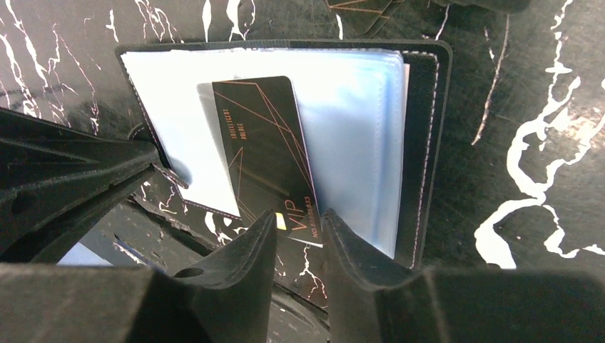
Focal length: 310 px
Q: Is the target, the card holder at (427, 55), left or right of where the fingers are?
[A] right
[B] left
A: A
Q: The card holder at (427, 55): how far in front of the fingers, along the direction the hand points?
A: 11 millimeters
